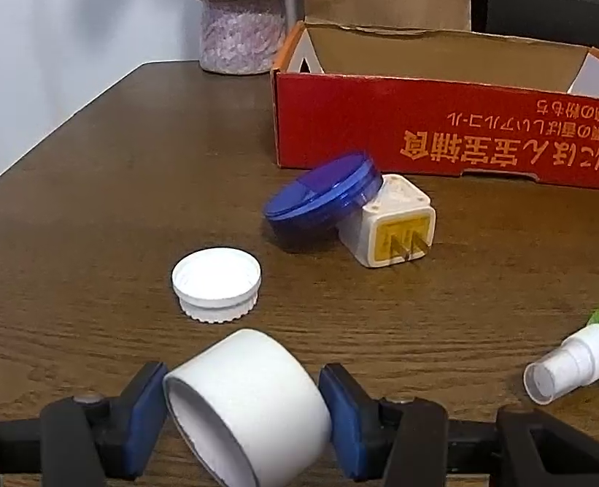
The white cylindrical jar near (250, 429) is how far from the white plug near (389, 228)? Reply in plain English.
approx 16.8cm

The red cardboard box near (476, 133) is how far from the spot at (292, 442)? Reply in plain English.
approx 29.0cm

The spot at (17, 250) is how far from the spot at (153, 87)? Reply in plain English.
approx 33.7cm

The spot at (388, 225) is how far from the spot at (81, 47)? Reply in plain English.
approx 64.8cm

The spot at (96, 285) is how far from the spot at (187, 253)? Reply in plain English.
approx 5.4cm

